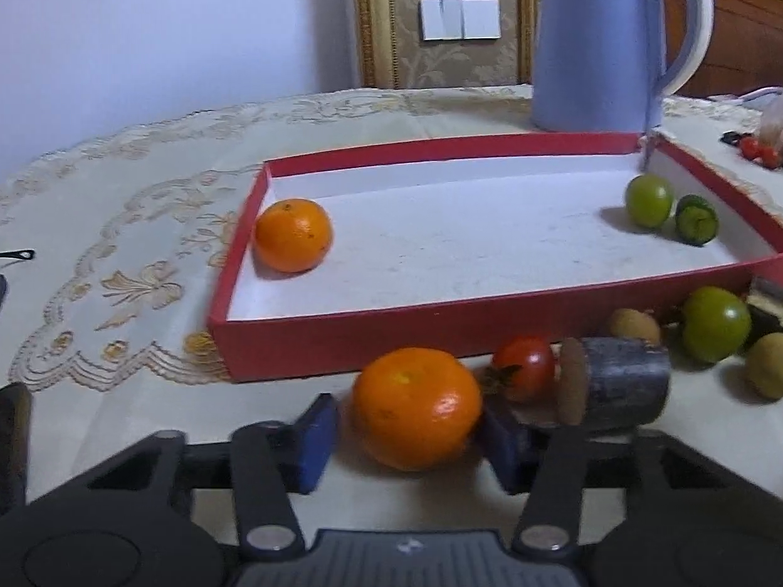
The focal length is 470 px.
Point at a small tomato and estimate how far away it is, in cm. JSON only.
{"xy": [524, 365], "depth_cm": 16.6}
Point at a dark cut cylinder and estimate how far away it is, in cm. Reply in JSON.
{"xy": [617, 389], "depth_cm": 14.6}
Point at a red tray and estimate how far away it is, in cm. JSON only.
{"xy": [360, 333], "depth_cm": 18.0}
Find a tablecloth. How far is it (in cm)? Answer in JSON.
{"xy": [128, 270], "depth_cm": 27.5}
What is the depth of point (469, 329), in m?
0.186
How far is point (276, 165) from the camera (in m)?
0.325
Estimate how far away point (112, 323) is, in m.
0.229
